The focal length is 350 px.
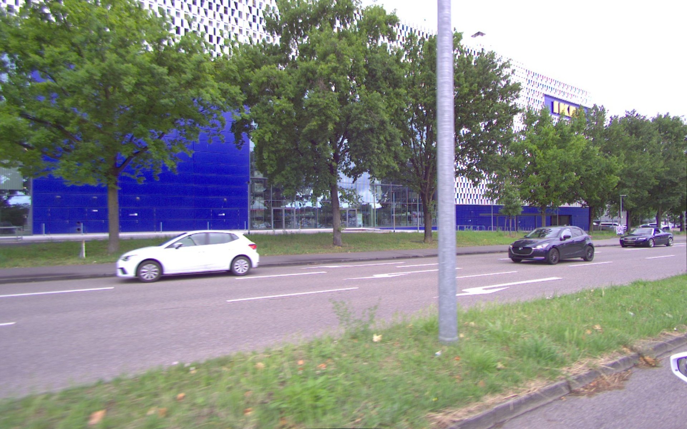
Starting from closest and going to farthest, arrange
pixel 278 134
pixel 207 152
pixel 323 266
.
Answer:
1. pixel 323 266
2. pixel 278 134
3. pixel 207 152

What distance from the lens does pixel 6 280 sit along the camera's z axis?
10032 mm

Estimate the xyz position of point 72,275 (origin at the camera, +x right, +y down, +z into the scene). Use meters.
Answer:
(-8.79, 1.80, 11.31)

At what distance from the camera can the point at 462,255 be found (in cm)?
1625

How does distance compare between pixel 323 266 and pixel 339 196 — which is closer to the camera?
pixel 323 266

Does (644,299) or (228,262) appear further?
(228,262)

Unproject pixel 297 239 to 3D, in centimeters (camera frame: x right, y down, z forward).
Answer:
(-319, 142, 2328)

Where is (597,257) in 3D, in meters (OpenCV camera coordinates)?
(9.92, 1.55, 13.88)

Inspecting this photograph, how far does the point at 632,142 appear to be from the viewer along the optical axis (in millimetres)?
50651

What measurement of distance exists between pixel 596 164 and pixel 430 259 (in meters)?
34.2

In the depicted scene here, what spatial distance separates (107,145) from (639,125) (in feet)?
209

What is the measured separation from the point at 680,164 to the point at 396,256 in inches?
2581

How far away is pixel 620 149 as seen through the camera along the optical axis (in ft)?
143

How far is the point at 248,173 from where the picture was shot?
35846mm

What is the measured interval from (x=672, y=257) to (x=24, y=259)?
24952 mm

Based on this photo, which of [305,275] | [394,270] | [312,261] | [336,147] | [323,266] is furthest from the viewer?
[336,147]

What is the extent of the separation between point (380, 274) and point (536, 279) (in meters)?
3.91

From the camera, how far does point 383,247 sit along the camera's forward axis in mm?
20372

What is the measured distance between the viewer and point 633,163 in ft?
144

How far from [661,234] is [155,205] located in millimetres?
40336

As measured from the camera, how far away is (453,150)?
3.59 meters

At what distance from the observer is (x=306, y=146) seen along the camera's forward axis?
59.9 feet

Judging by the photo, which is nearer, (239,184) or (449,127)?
(449,127)
